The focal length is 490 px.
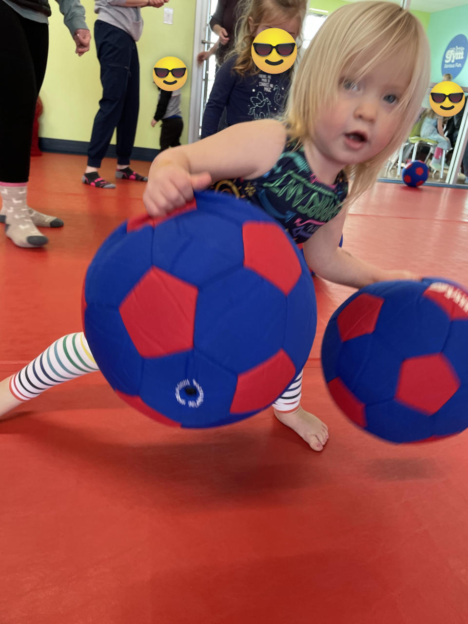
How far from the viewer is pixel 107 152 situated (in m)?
5.23

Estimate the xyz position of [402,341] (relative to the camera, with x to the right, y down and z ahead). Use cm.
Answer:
(29, 5, 83)

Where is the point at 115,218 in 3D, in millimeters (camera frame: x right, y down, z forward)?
(-610, -480, 2512)

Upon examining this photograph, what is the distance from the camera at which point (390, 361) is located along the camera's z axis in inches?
32.9

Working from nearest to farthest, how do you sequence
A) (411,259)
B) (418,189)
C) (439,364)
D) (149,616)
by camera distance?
(149,616) → (439,364) → (411,259) → (418,189)

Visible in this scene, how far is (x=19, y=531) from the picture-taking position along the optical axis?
2.43 ft

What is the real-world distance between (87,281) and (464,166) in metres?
7.25

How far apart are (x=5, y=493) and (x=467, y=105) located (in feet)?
25.2

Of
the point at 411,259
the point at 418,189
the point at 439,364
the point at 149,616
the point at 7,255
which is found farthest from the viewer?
the point at 418,189

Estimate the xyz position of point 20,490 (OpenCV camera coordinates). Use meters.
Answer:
(-0.36, 0.30, 0.82)

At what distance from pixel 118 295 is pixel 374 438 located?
26.8 inches

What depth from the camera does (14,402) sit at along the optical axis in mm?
980

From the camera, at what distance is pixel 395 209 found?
3898mm

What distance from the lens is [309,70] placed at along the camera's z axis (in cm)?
93

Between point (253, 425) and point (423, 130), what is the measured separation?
23.4 feet

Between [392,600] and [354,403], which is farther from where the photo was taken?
[354,403]

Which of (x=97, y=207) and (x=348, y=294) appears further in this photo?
(x=97, y=207)

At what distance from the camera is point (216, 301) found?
0.62 meters

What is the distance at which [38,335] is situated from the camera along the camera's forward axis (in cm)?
129

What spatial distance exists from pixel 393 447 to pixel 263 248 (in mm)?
607

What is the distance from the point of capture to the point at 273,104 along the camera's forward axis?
88.5 inches

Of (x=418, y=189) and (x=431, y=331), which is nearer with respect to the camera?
(x=431, y=331)

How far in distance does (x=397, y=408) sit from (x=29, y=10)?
1717 mm
